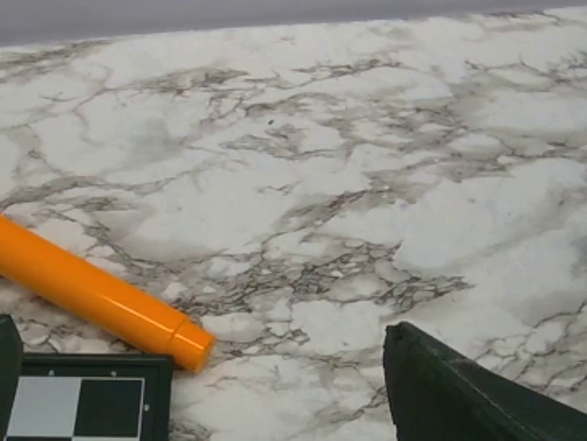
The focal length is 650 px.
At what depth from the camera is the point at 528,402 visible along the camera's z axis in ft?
0.322

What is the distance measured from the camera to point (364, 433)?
370 millimetres

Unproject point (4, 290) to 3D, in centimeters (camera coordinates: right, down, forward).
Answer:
(-19.3, 4.6, 41.1)

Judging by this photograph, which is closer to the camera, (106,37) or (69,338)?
(69,338)

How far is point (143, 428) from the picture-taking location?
336 mm

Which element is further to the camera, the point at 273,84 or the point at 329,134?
the point at 273,84

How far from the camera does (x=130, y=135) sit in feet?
1.712

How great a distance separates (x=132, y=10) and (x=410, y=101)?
273 mm

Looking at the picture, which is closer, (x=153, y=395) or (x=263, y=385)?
(x=153, y=395)

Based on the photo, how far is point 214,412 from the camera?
369 mm

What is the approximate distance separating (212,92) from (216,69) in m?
0.034

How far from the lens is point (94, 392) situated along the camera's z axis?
347 mm

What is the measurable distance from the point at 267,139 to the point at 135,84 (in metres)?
0.134

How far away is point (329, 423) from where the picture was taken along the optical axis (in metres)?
0.372

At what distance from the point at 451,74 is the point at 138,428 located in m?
0.431

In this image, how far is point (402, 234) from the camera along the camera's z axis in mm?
476

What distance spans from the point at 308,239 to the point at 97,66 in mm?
271

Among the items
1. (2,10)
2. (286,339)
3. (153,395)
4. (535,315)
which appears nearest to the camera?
(153,395)

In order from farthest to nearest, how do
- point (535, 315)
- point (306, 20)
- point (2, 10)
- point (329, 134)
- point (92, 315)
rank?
1. point (306, 20)
2. point (2, 10)
3. point (329, 134)
4. point (535, 315)
5. point (92, 315)

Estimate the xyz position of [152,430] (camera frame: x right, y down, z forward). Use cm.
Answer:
(-7.6, 11.3, 33.6)

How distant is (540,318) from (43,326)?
32.4cm

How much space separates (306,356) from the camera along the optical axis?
1.313 ft

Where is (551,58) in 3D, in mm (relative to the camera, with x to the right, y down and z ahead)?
(241, -152, 641)
